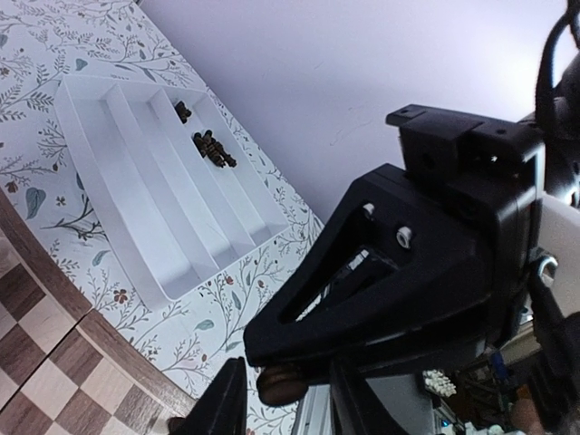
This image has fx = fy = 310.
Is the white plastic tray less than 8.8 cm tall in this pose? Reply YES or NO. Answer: YES
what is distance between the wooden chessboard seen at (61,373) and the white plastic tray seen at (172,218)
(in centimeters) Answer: 20.0 cm
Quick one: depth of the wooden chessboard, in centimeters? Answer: 14.3 cm
